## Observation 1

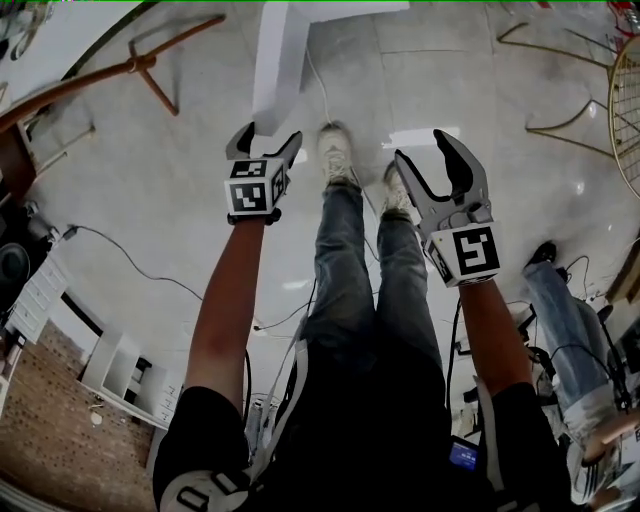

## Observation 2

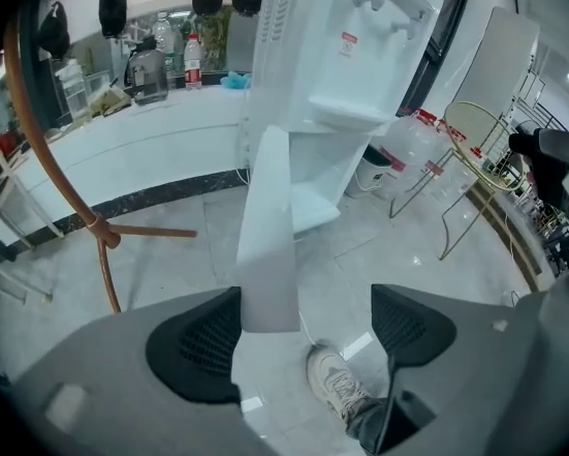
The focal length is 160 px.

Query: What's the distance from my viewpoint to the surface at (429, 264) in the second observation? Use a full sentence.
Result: The depth of the surface at (429, 264) in the second observation is 22.4 in.
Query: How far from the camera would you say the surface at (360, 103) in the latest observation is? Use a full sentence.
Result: The distance between the lens and the surface at (360, 103) in the latest observation is 9.9 in.
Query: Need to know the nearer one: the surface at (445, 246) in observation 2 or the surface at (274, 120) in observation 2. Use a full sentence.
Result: Between the surface at (445, 246) in observation 2 and the surface at (274, 120) in observation 2, the lens is nearest to the surface at (274, 120) in observation 2.
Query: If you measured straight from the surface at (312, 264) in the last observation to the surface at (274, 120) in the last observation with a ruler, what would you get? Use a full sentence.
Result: The real-world distance between the surface at (312, 264) in the last observation and the surface at (274, 120) in the last observation is approximately 17.8 in.
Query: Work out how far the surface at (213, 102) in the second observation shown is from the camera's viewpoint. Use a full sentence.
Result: Seen from the camera, the surface at (213, 102) in the second observation shown lies at a depth of 15.1 in.
